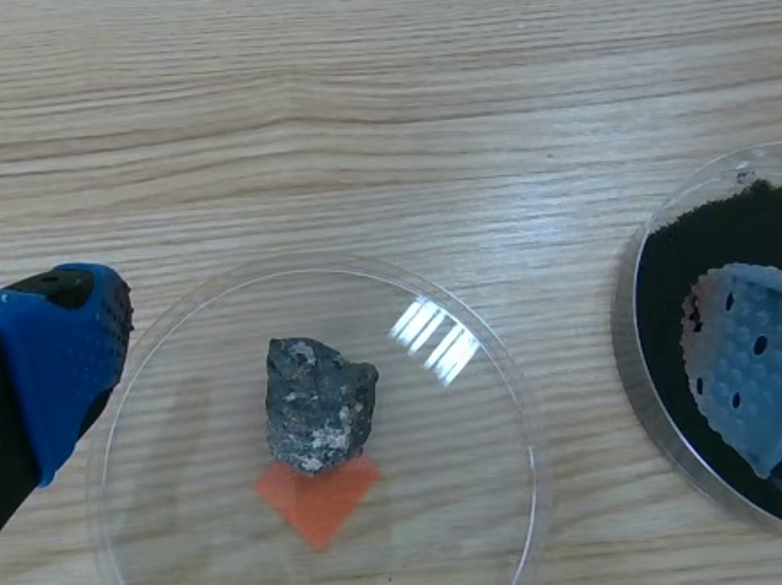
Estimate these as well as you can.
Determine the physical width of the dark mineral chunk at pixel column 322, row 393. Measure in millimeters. 22
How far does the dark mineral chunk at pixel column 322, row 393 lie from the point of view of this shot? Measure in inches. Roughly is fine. 6
